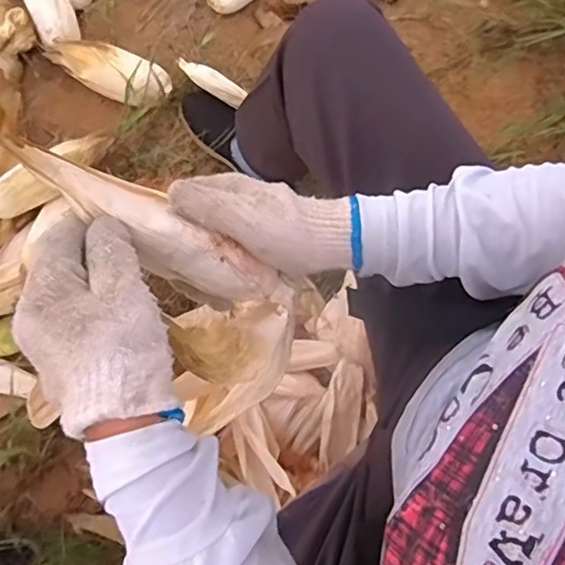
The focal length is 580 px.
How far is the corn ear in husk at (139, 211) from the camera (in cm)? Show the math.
Edges: (7, 139), (242, 302)
Actual size ~ 19.3 cm
Size in the image = sqrt((242 - 7)**2 + (302 - 139)**2) = 286 px
Depth = focal length * actual size / size in the image = 580 * 19.3 / 286 = 39.1 cm
